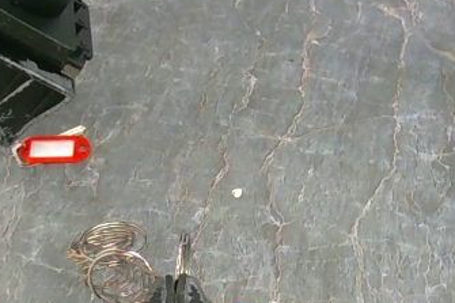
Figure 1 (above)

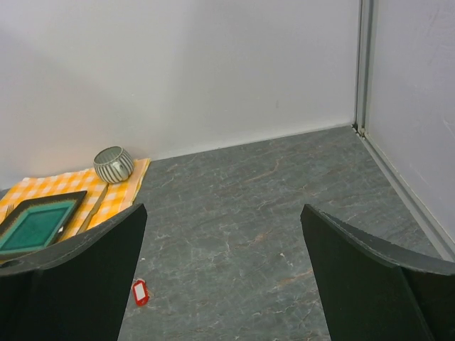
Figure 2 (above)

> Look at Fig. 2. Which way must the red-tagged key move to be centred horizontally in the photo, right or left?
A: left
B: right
B
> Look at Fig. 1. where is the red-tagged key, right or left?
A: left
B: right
A
